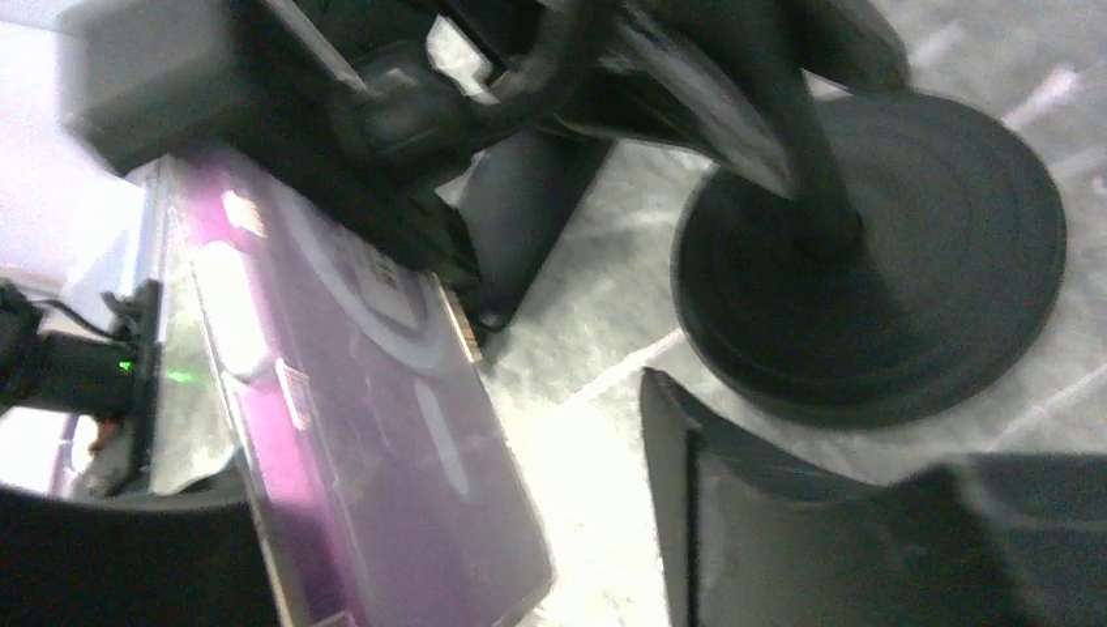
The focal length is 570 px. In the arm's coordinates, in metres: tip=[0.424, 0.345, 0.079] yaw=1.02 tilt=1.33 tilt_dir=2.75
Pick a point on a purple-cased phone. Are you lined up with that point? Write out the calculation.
Purple-cased phone: at (397, 519)
Going straight down, the gripper lands at: (541, 381)
Offset right in the image ~ 0.015 m (as if seen from straight overhead; perspective puts the point's pixel left of the landing spot)
Offset up in the image ~ -0.038 m
Image right, in the arm's axes = (cos(yaw), sin(yaw)) = (cos(1.02), sin(1.02)) = (0.523, 0.852)
Image up, in the arm's axes = (-sin(yaw), cos(yaw)) = (-0.852, 0.523)
Move = offset right * image right + offset up * image up = 0.015 * (0.523, 0.852) + (-0.038) * (-0.852, 0.523) = (0.040, -0.007) m
New position = tip + move = (0.424, 0.345) + (0.040, -0.007) = (0.464, 0.338) m
Length of the move = sqrt(0.040**2 + (-0.007)**2) = 0.041 m
Lined up (within 0.02 m)? 0.041 >= 0.02, so no
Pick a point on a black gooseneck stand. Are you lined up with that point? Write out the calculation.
Black gooseneck stand: at (866, 288)
Going straight down, the gripper lands at: (541, 381)
Offset right in the image ~ 0.077 m
Offset up in the image ~ 0.023 m
Image right, in the arm's axes = (cos(yaw), sin(yaw)) = (cos(1.02), sin(1.02)) = (0.523, 0.852)
Image up, in the arm's axes = (-sin(yaw), cos(yaw)) = (-0.852, 0.523)
Move = offset right * image right + offset up * image up = 0.077 * (0.523, 0.852) + 0.023 * (-0.852, 0.523) = (0.021, 0.078) m
New position = tip + move = (0.424, 0.345) + (0.021, 0.078) = (0.445, 0.423) m
Length of the move = sqrt(0.021**2 + 0.078**2) = 0.081 m
Lined up (within 0.02 m)? 0.081 >= 0.02, so no
